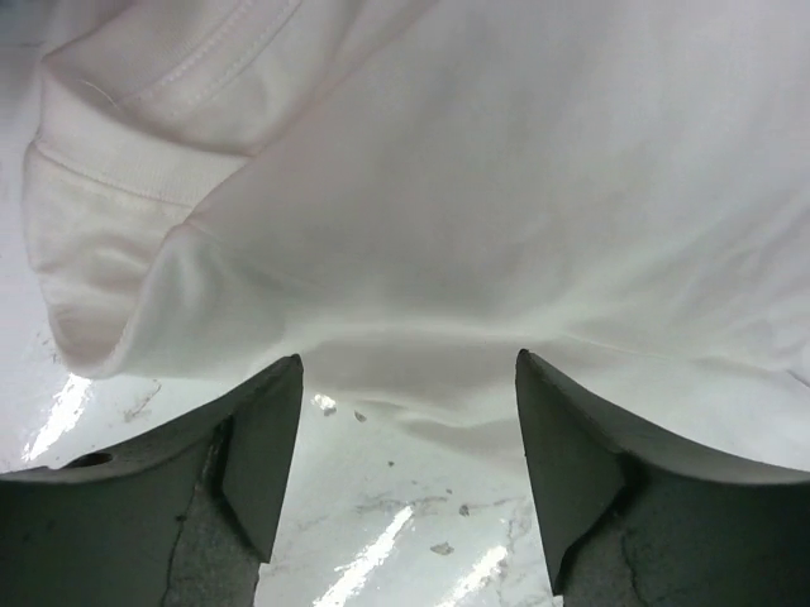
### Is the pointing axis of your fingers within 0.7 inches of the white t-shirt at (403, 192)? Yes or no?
No.

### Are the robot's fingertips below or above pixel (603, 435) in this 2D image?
The robot's fingertips appear above pixel (603, 435) in the 2D image.

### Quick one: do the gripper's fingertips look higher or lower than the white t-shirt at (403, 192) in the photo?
The gripper's fingertips are lower in the photo.

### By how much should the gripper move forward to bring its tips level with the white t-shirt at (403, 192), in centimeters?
Projected onto the approach axis, the distance from the fingertips to the white t-shirt at (403, 192) comes to 4 centimeters.

